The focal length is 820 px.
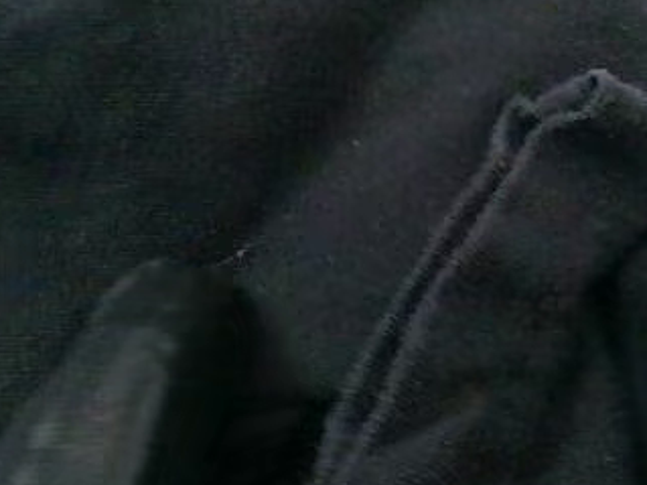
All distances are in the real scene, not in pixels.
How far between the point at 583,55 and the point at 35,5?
0.070 meters

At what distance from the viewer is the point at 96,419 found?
0.217ft

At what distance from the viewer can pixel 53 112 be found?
0.099 m

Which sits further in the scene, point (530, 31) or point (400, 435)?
point (530, 31)

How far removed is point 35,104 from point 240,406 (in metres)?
0.044

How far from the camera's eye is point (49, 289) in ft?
0.313

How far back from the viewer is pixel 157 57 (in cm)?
10.0

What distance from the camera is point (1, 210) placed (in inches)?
3.88

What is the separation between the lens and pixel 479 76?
104 mm

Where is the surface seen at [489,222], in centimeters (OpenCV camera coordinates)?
(1.7, -0.2, 8.6)

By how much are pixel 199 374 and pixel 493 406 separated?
0.097 ft

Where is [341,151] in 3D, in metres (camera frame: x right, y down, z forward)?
(0.002, -0.012, 0.102)

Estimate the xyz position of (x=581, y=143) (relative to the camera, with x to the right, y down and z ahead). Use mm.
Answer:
(28, -11, 88)

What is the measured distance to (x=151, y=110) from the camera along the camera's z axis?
0.326 feet

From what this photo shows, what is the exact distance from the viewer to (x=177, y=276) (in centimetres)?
8.6

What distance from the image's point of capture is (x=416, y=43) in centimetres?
10.6

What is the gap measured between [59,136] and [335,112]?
34 millimetres

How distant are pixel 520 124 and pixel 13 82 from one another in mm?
60
